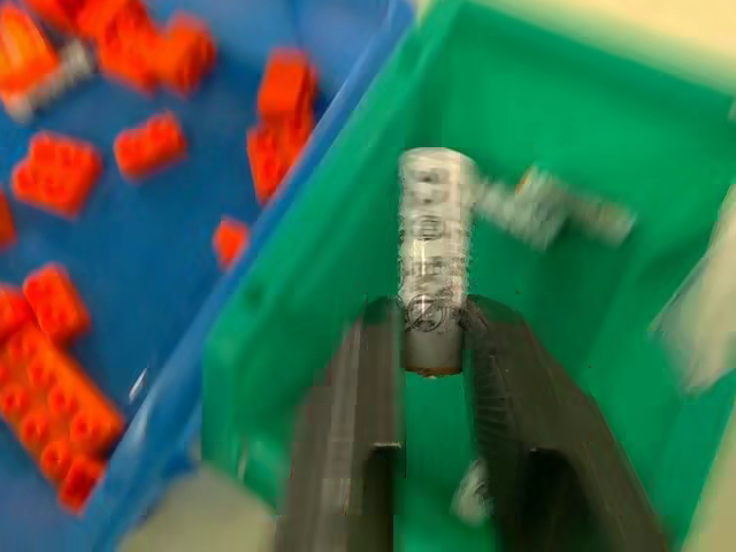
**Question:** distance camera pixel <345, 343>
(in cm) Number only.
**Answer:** 8

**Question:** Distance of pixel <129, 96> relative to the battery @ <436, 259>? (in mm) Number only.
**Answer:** 225

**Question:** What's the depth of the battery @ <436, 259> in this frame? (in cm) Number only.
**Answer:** 10

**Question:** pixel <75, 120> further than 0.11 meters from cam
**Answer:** Yes

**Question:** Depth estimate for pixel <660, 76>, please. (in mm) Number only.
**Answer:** 139

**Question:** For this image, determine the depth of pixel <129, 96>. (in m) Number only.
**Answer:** 0.24

